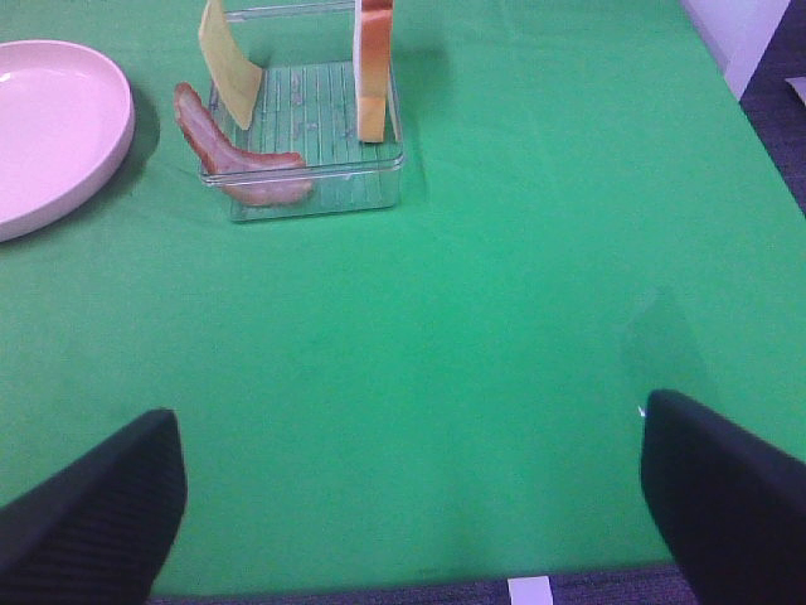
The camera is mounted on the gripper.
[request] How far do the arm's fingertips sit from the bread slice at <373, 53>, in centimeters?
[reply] Approx. 35.0 centimeters.
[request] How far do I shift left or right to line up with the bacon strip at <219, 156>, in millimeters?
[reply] Left: 114 millimeters.
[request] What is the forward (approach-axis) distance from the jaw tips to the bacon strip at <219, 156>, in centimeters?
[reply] Approx. 32.1 centimeters.
